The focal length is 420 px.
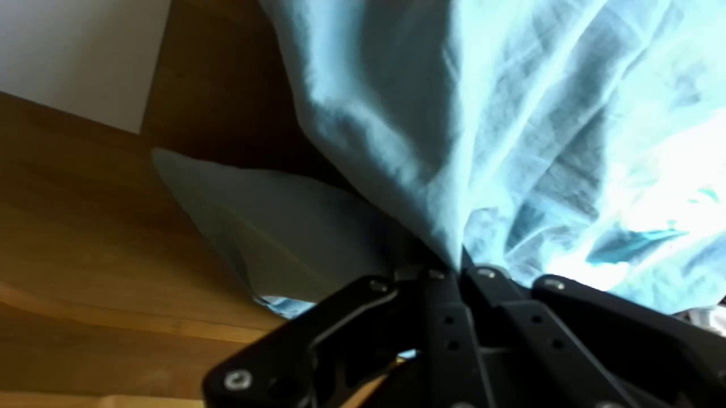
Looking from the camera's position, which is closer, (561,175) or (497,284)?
(497,284)

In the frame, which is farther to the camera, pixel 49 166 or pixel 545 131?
pixel 545 131

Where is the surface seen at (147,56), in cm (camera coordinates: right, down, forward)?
(-13.6, -9.4, 26.1)

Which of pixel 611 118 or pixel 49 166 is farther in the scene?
pixel 611 118

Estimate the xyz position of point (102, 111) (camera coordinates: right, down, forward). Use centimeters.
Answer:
(-17.3, -6.2, 27.4)

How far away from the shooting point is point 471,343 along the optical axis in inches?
3.54

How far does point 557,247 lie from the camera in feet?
1.319

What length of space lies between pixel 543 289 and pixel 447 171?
46 millimetres

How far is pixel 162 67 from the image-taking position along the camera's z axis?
266 mm

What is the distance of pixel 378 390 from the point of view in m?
0.087

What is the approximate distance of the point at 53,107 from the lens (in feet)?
0.878

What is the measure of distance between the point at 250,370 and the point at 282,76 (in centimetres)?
23.0

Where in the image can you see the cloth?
[510,113]

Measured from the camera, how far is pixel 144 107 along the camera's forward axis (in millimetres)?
277

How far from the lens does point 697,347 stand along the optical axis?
0.308 feet

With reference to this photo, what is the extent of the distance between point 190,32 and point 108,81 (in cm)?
6.3

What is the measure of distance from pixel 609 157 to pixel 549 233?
3.35 inches

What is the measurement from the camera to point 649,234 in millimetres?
428
